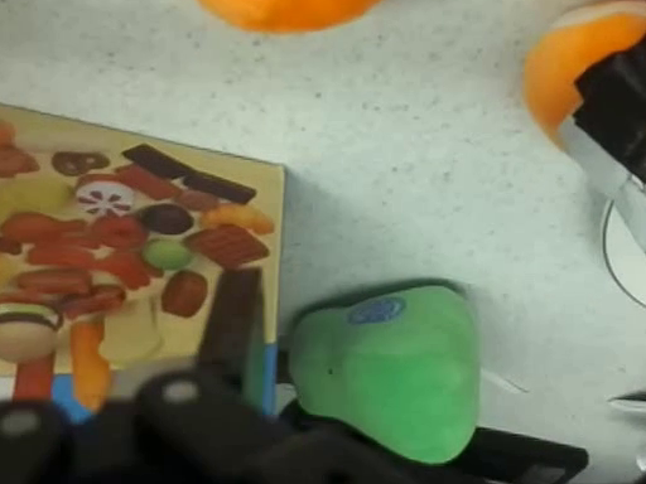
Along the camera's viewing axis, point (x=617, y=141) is 9.4 in out.
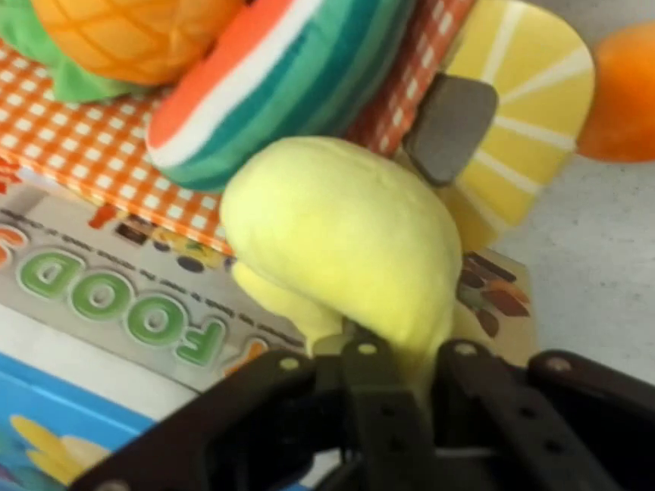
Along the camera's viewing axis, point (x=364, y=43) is 6.4 in out.
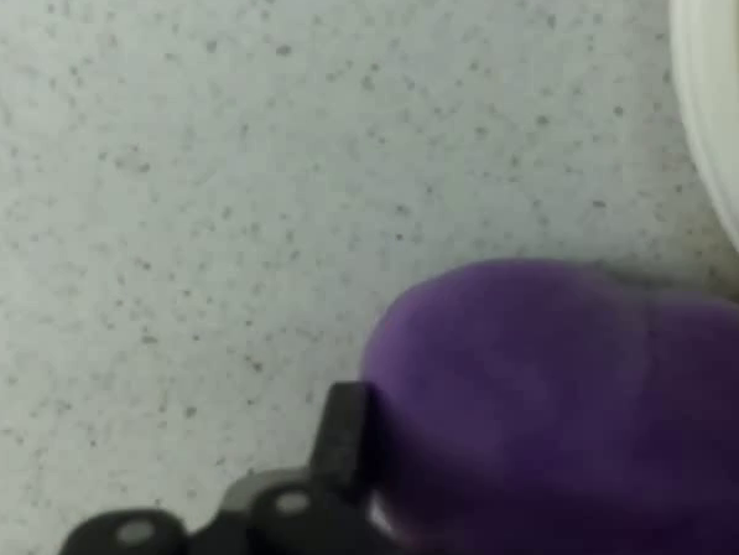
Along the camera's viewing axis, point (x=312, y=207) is 7.2 in out.
